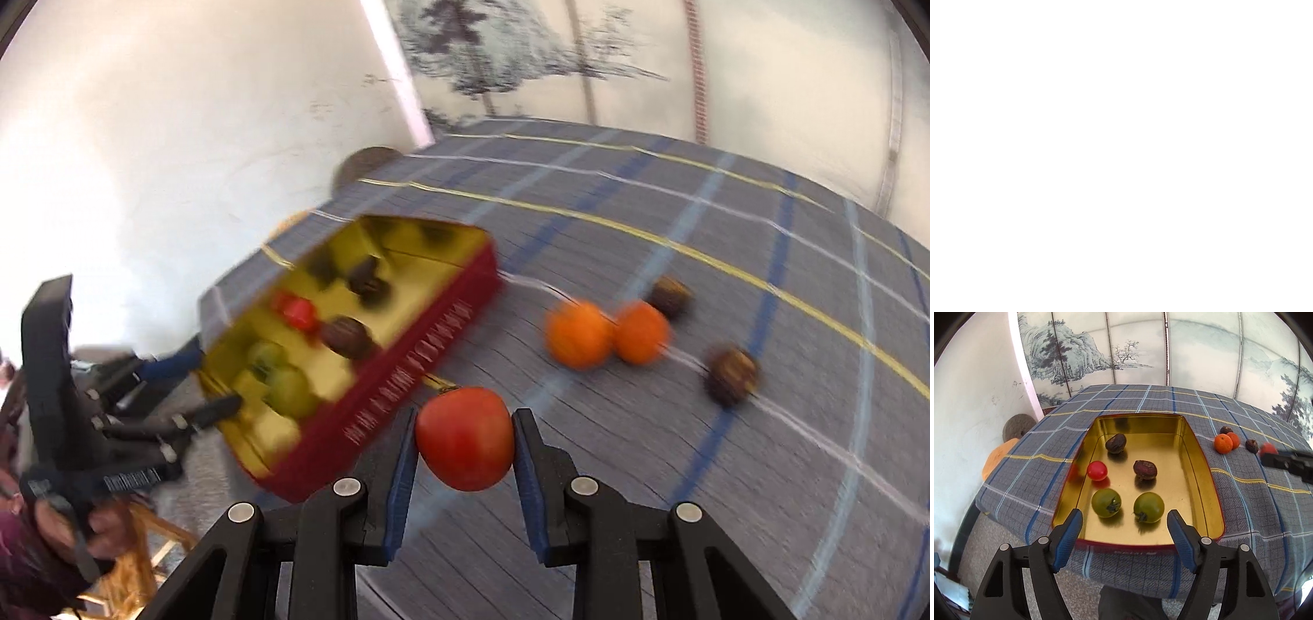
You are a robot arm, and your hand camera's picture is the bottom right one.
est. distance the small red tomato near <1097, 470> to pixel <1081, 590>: 74 cm
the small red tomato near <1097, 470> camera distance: 21 cm
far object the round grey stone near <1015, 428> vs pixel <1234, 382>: the round grey stone near <1015, 428>
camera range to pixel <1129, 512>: 19 cm
